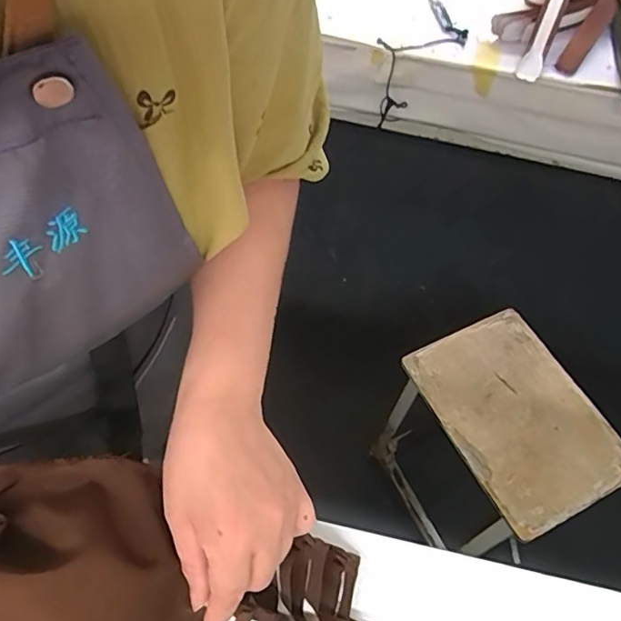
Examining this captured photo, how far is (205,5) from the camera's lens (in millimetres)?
212

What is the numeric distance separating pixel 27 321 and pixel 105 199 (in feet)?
0.214

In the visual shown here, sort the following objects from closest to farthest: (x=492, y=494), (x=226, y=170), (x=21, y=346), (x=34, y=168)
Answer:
(x=34, y=168) → (x=21, y=346) → (x=226, y=170) → (x=492, y=494)

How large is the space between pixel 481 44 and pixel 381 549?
2.748ft

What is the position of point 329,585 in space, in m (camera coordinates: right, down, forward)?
(0.013, 0.189, 0.356)

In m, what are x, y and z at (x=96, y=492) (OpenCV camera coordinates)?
(-0.128, 0.109, 0.315)

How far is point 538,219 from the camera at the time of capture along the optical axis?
1710 mm

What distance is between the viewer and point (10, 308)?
0.763 ft

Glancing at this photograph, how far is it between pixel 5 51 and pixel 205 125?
0.285 feet

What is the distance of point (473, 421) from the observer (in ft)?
2.881

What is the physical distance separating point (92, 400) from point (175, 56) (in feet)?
0.816

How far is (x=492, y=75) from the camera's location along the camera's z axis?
0.880 metres

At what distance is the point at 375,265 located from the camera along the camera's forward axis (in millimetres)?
1779

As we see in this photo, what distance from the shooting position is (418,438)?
1.274 meters

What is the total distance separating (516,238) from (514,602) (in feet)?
4.957

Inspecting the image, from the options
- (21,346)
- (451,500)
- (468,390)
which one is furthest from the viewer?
(451,500)

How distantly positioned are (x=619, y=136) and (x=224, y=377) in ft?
2.895

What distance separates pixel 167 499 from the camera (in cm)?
31.2

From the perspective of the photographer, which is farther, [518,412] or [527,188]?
[527,188]

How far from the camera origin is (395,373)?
1682mm

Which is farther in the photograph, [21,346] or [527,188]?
[527,188]

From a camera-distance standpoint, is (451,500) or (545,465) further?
(451,500)

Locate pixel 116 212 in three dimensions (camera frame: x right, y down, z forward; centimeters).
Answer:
(-8.8, -4.4, 24.7)
